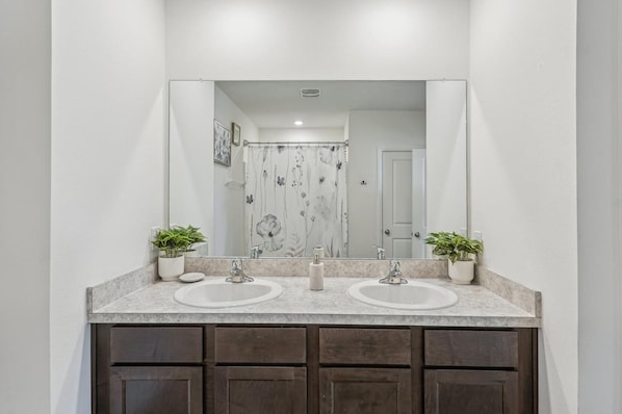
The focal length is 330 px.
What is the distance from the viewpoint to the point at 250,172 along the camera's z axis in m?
2.06

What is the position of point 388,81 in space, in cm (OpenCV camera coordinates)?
(45, -73, 192)

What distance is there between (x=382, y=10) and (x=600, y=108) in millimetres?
1295

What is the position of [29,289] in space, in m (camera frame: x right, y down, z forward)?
(-0.98, 0.29, 1.19)

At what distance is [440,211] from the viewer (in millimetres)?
1936

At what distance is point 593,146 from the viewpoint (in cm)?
105

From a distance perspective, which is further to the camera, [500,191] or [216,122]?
[216,122]

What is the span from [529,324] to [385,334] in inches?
22.1

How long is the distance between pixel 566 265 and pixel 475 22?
1.40 meters

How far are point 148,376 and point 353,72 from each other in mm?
1821

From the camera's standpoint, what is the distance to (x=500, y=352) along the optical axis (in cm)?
130

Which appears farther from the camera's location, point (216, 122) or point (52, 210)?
point (216, 122)

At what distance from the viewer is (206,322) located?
1378mm

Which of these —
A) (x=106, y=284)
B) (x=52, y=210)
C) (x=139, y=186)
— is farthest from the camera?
(x=139, y=186)

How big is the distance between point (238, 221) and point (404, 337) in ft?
3.83

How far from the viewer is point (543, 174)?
1234 mm

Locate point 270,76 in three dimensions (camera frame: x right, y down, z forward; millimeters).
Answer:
(-235, -770, 1953)

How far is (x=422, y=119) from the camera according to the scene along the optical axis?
1924mm

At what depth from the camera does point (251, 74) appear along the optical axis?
196 cm

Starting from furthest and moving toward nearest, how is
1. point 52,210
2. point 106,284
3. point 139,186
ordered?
point 139,186
point 106,284
point 52,210

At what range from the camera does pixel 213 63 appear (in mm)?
1973

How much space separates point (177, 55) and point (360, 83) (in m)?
1.09

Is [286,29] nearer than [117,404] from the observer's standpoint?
No
